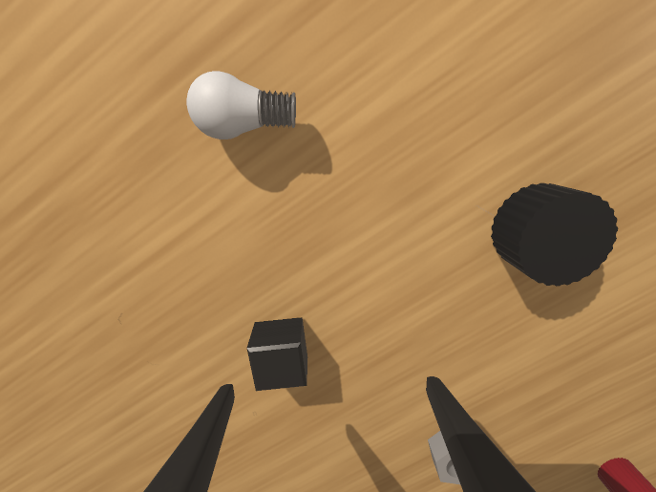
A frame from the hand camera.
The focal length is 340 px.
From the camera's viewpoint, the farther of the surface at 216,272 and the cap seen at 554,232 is the surface at 216,272.
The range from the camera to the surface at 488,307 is 160 millimeters.
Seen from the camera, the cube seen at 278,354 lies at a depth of 138 millimeters.
